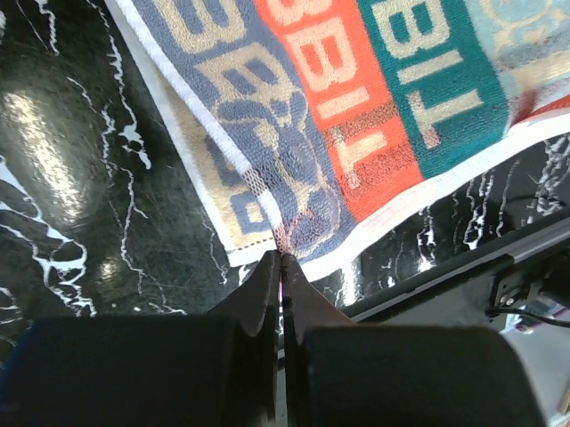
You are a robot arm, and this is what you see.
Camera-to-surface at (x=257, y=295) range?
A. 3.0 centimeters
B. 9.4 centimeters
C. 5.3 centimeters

B

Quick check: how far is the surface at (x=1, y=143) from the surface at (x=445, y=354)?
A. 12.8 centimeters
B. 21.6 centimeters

B

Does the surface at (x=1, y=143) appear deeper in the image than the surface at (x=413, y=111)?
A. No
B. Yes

A

